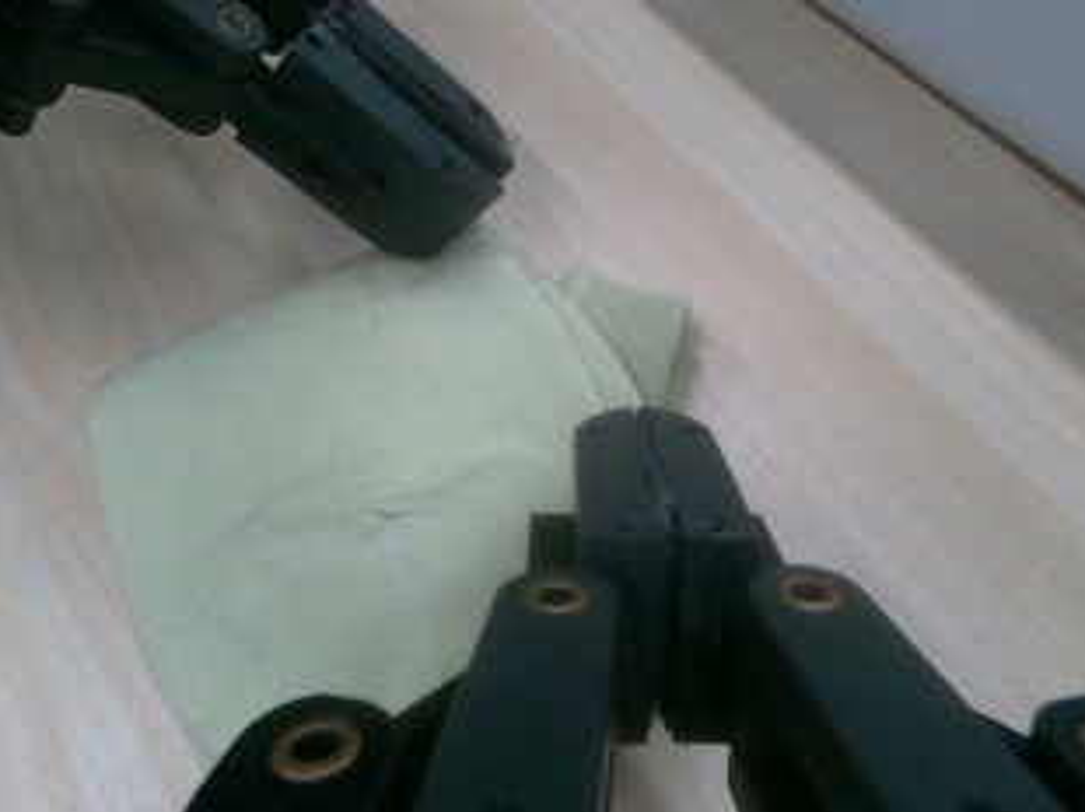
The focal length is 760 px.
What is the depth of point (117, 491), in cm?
12.7
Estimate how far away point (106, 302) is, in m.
0.164
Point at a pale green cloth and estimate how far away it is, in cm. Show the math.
Position in the image: (334, 446)
Opposite edges: (126, 586), (672, 367)
Size in the image = √((672 − 126)² + (586 − 367)²) = 588 px
Physical size ≈ 9.3 cm
Distance = focal length × physical size ÷ size in the image = 760 × 9.3 ÷ 588 = 12.0 cm
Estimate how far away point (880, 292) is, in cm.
15.0
